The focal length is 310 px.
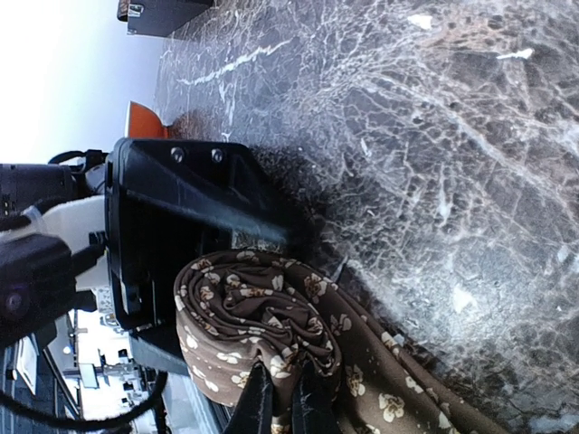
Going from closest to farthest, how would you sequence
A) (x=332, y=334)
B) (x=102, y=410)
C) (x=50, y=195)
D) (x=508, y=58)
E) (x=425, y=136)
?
(x=508, y=58) → (x=425, y=136) → (x=332, y=334) → (x=50, y=195) → (x=102, y=410)

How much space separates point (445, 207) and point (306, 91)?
0.072 m

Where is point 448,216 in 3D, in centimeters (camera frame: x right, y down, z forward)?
(3.9, 0.0, 6.5)

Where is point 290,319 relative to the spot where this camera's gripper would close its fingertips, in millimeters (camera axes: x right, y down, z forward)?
(3, -20, 0)

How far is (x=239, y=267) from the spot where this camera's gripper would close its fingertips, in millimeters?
41

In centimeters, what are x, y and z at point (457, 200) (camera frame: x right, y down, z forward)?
(4.0, -0.4, 6.2)

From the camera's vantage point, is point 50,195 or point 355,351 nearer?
point 355,351

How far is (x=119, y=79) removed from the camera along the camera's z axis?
0.570 meters

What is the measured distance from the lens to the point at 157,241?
145 mm

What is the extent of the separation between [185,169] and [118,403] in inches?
158.90

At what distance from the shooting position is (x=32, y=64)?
454mm

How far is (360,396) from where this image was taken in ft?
0.261

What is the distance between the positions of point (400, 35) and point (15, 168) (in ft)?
0.707

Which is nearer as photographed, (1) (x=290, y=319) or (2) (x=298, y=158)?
(1) (x=290, y=319)

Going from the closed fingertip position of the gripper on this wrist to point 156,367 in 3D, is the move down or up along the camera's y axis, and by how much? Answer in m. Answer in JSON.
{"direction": "down", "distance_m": 0.024}

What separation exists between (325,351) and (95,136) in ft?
2.338

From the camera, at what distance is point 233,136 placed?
0.177m

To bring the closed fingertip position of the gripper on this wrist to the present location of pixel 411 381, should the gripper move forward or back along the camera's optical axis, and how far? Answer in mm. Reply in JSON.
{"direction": "back", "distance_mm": 28}

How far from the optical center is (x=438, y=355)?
65mm

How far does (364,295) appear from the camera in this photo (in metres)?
0.089

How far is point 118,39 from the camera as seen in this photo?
0.524 m

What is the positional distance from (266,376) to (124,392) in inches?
155.70

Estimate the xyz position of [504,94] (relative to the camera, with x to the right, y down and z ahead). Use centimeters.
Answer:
(4.7, -2.6, 5.0)

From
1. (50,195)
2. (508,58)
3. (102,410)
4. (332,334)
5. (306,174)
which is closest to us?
(508,58)

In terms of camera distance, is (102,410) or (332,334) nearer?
(332,334)

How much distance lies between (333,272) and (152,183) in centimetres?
7.5

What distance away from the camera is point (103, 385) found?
2830mm
